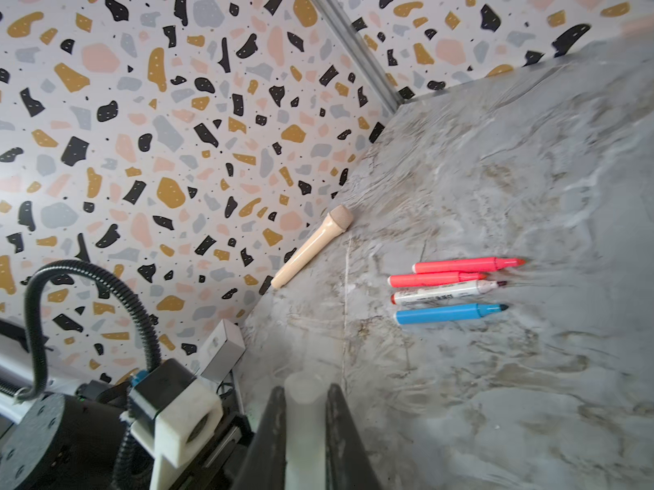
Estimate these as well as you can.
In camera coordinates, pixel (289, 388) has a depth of 89 mm.
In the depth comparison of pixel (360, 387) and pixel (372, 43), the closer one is pixel (360, 387).
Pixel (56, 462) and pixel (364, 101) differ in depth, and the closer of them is pixel (56, 462).
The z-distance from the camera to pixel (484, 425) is 247 mm.
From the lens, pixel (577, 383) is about 225 mm away.
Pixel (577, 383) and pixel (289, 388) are 250 mm apart.
